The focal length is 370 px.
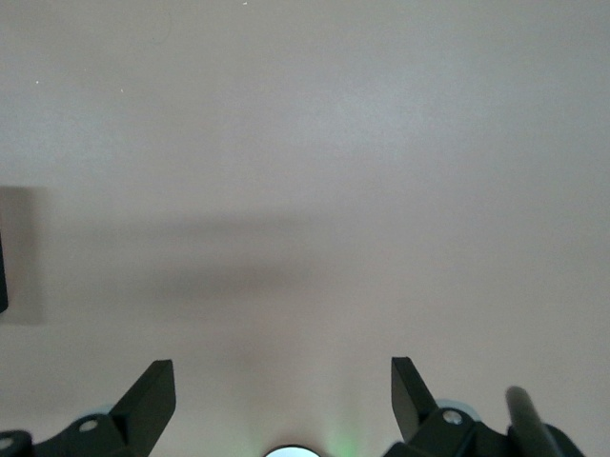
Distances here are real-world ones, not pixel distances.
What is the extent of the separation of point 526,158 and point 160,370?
651 millimetres

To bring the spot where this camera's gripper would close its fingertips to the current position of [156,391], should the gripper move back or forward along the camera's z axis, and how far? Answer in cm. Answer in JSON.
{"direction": "back", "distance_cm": 3.2}

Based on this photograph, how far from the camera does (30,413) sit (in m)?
0.713

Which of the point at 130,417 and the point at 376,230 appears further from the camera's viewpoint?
the point at 376,230

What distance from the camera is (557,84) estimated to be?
584mm

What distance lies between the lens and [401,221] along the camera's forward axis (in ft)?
2.065

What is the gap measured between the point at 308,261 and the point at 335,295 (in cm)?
7.9

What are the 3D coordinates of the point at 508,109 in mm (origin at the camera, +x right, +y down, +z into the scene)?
(326, -196, 592)

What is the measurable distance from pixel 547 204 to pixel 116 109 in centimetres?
73.7

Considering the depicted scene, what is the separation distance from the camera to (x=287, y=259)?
2.117ft

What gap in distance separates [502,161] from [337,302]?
1.203 ft

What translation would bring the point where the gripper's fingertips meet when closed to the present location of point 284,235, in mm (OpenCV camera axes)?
(-29, -50, 474)

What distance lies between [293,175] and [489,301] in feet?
1.351

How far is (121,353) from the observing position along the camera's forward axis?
68.6 cm

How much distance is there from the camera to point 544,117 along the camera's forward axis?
23.37 inches

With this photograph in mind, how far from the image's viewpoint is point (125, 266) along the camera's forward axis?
65.3 centimetres

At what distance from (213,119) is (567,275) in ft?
2.180

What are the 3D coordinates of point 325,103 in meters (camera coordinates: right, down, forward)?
(0.029, -0.205, 0.596)

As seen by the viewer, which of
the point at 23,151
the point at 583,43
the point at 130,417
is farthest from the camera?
the point at 23,151

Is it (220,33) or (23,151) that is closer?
(220,33)

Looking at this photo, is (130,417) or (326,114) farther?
(326,114)

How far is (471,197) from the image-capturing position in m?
0.620

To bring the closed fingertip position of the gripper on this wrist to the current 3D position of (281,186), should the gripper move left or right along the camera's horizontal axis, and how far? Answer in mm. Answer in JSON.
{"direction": "left", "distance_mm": 33}

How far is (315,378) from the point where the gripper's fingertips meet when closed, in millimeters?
567

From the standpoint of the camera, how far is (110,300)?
66.6 centimetres

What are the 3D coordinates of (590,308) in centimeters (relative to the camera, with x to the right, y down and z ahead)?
(50.5, 14.1, 65.1)

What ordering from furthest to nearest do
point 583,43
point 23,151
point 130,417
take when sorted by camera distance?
1. point 23,151
2. point 583,43
3. point 130,417
